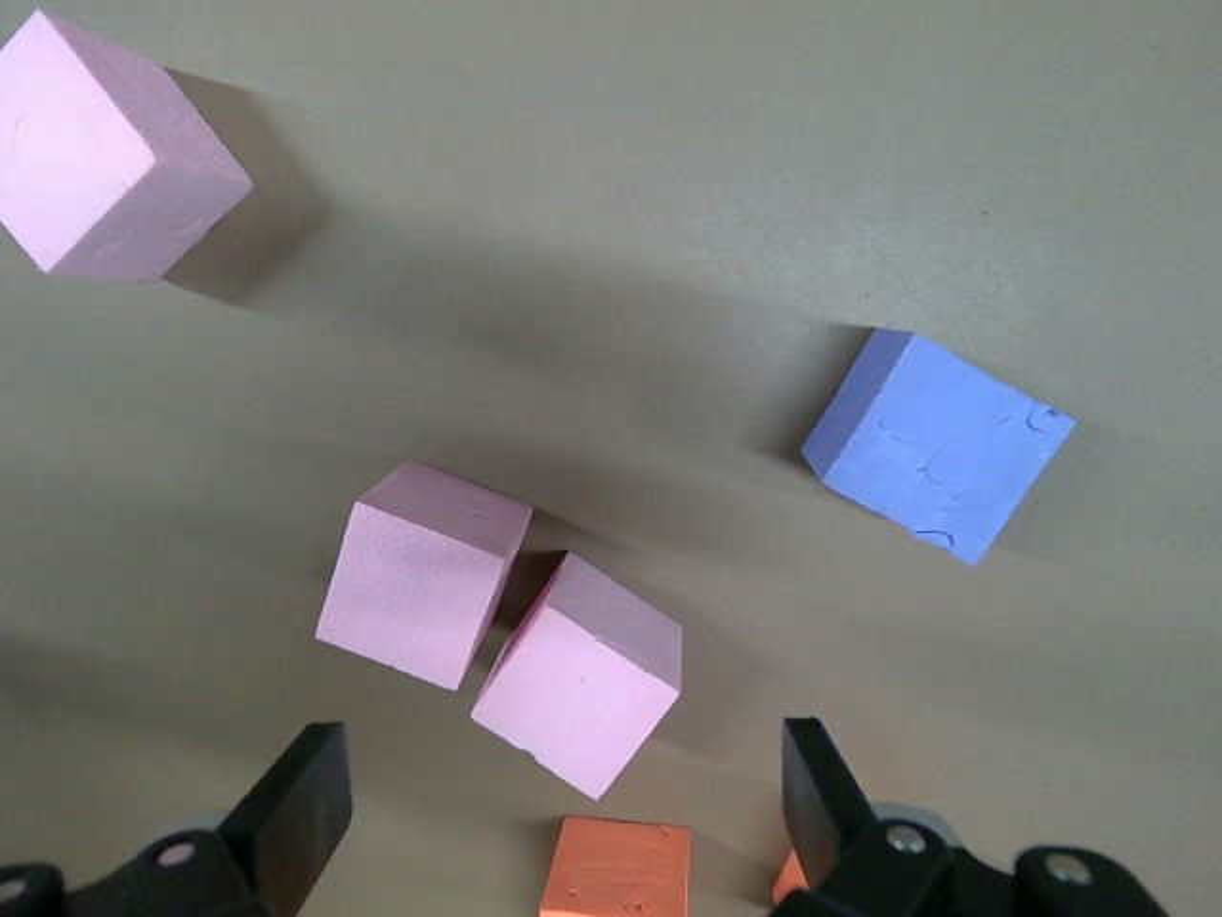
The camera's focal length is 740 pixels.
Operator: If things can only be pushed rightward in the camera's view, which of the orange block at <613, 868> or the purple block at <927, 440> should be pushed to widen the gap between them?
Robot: The purple block
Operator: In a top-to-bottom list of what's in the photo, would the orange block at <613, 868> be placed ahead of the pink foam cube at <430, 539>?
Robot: No
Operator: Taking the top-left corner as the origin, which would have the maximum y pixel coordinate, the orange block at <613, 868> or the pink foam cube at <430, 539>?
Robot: The orange block
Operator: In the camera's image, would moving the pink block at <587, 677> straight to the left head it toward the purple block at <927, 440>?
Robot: No
